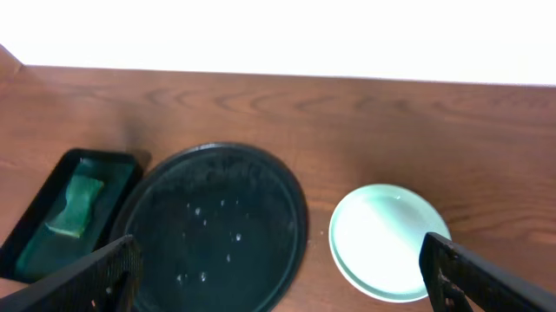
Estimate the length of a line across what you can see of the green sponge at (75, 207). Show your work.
Real size ≈ 11.6 cm
Edges: (61, 233), (92, 179)
Size in the image = √((92 - 61)² + (233 - 179)²) = 62 px
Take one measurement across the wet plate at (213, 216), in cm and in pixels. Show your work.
Real size ≈ 36.4 cm
Edges: (115, 227), (306, 227)
Size in the image = 306 - 115 = 191 px
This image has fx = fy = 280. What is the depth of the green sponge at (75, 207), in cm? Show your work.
Depth = focal length × real size / size in the image = 280 × 11.6 / 62 = 52.4 cm
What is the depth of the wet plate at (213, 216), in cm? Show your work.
Depth = focal length × real size / size in the image = 280 × 36.4 / 191 = 53.4 cm
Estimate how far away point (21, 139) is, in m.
0.71
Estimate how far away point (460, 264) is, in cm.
7.5
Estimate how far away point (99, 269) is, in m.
0.07
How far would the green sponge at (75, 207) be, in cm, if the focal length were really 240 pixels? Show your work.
Depth = focal length × real size / size in the image = 240 × 11.6 / 62 = 44.9 cm
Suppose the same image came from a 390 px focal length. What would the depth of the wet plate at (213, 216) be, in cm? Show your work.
Depth = focal length × real size / size in the image = 390 × 36.4 / 191 = 74.3 cm
